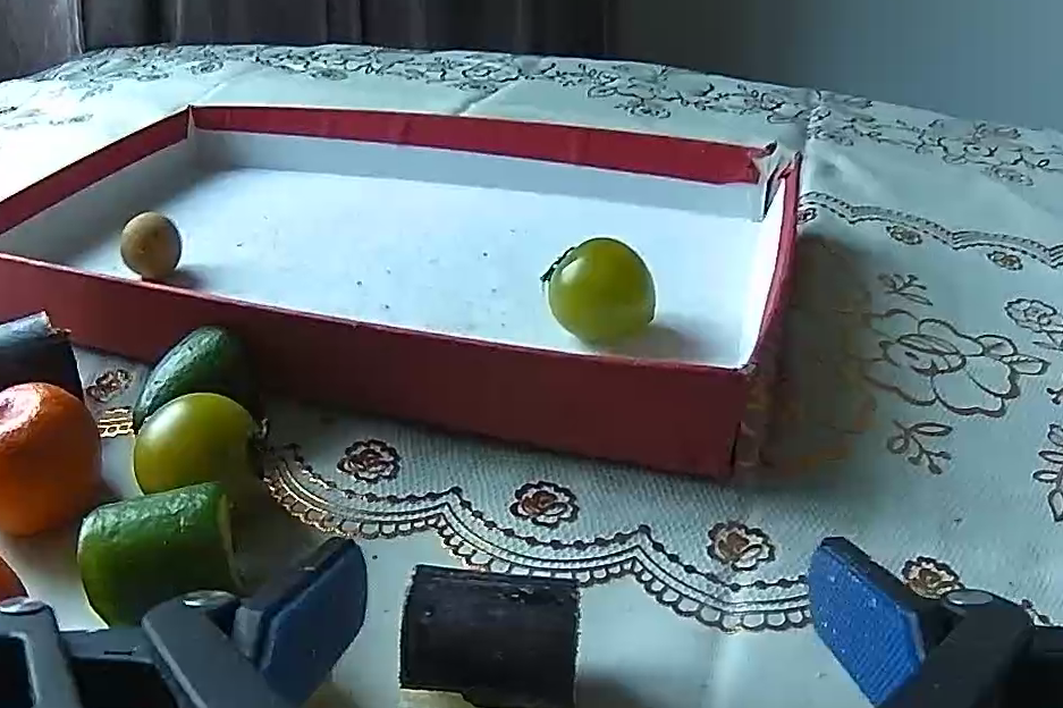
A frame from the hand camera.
> In a copy of this image mirrored top-to-bottom, is the small brown fruit near (x=150, y=245) to the right or left of the green tomato near (x=601, y=291)?
(A) left
(B) right
(A) left
> Copying the photo's arrangement of the small brown fruit near (x=150, y=245) and the green tomato near (x=601, y=291) onto a shelf, which side would the green tomato near (x=601, y=291) occupy, right or left?
(A) left
(B) right
(B) right
> Which way, left or right, is the correct direction to pan the camera to centre the yellow-green tomato near (x=195, y=444)?
(A) left
(B) right
(A) left
> A vertical line starts at the photo's centre and slides sideways. To reach a side edge without ever crossing the yellow-green tomato near (x=195, y=444), which way should it slide, left or right?
(A) left
(B) right
(B) right
